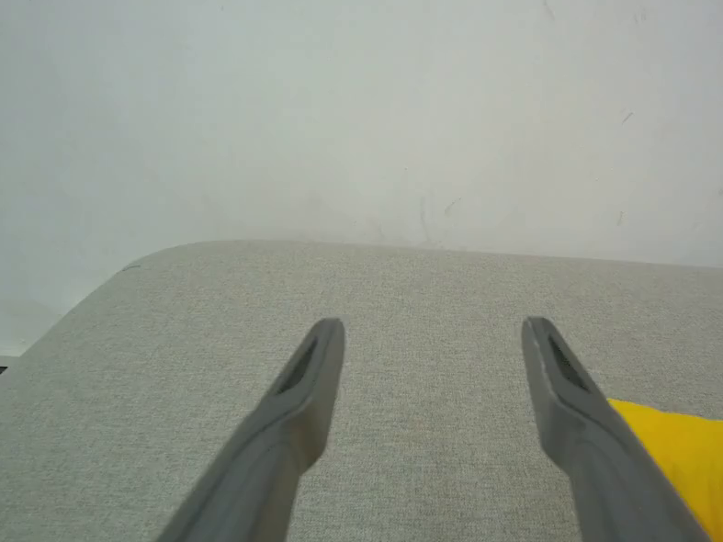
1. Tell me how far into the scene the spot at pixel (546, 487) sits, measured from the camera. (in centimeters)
20.9 cm
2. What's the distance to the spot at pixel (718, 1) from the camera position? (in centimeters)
40.9 cm
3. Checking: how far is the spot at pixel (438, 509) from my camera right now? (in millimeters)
210 mm
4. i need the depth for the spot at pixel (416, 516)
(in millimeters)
208 mm
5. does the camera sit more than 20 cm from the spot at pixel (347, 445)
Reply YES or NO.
YES
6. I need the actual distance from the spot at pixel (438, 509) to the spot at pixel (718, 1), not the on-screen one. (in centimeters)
56.5 cm
